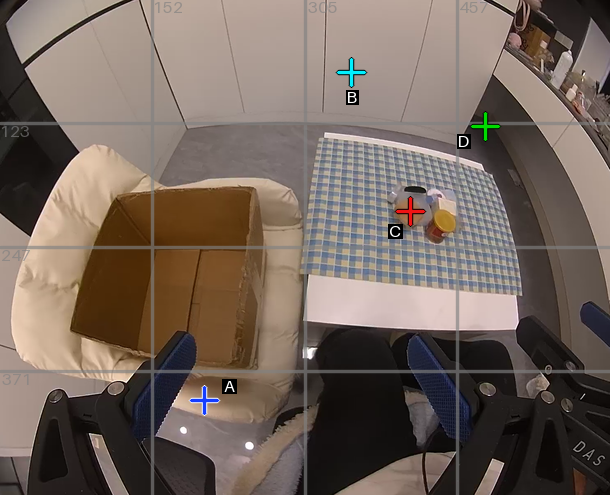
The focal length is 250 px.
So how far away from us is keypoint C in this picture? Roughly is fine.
523mm.

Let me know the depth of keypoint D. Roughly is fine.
1518mm.

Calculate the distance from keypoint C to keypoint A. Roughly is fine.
547mm.

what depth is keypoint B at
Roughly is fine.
1055mm.

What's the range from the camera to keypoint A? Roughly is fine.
334mm.

